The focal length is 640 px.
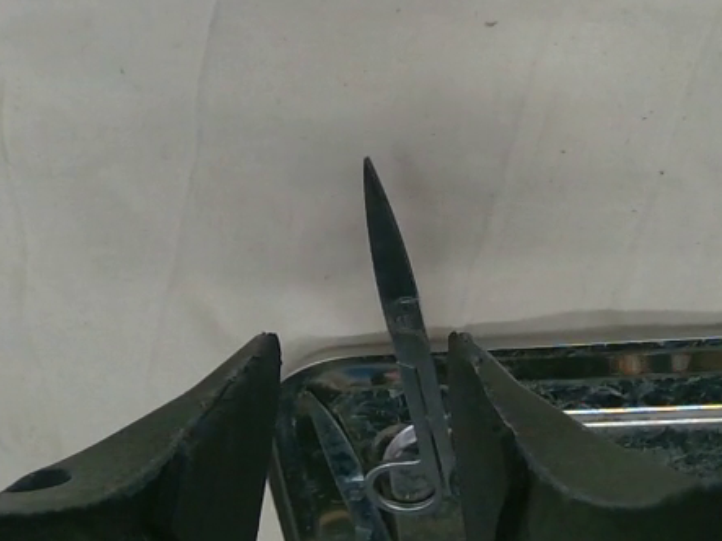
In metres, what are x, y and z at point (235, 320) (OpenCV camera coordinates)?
(-0.038, 0.015, 0.198)

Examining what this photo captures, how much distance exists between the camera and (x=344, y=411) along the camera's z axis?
0.682 ft

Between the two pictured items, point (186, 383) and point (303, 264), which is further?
point (186, 383)

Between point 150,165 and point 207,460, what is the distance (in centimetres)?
11.1

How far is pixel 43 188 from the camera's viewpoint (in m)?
0.184

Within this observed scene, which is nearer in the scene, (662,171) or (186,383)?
(662,171)

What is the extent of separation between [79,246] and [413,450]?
0.123 metres

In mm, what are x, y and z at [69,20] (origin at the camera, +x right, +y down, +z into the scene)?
(-73, -63, 160)

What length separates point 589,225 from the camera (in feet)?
0.554

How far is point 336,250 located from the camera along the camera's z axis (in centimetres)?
18.2

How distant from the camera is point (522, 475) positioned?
0.236 ft

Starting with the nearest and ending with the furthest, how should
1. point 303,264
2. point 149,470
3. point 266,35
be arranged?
point 149,470 < point 266,35 < point 303,264

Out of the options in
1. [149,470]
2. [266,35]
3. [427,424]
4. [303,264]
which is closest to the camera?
[149,470]

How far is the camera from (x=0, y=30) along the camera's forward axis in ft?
0.537

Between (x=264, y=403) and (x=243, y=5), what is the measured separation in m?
0.095

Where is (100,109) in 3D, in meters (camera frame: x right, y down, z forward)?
(-0.069, -0.043, 0.171)

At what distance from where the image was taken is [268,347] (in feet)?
0.442

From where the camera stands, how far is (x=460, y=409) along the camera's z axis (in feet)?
0.384

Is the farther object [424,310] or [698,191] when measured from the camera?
[424,310]

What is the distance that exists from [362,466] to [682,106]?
149 millimetres

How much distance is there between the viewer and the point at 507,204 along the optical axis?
0.554 ft

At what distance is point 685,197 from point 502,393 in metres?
0.094

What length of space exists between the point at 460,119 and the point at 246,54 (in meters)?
0.056
